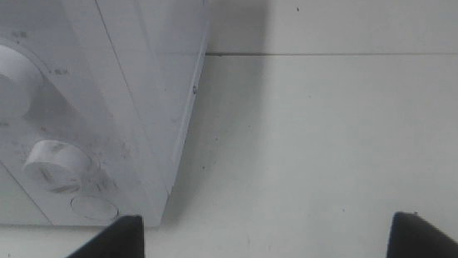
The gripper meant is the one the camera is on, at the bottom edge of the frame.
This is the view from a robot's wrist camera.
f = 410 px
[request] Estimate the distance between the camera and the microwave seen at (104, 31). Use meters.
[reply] Approximately 0.238 meters
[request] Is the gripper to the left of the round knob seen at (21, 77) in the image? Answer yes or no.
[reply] No
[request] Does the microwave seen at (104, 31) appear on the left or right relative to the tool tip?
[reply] Left
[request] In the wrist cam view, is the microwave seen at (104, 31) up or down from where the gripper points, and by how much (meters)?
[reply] Up: 0.043 meters
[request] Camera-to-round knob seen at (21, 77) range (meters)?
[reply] Approximately 0.214 meters
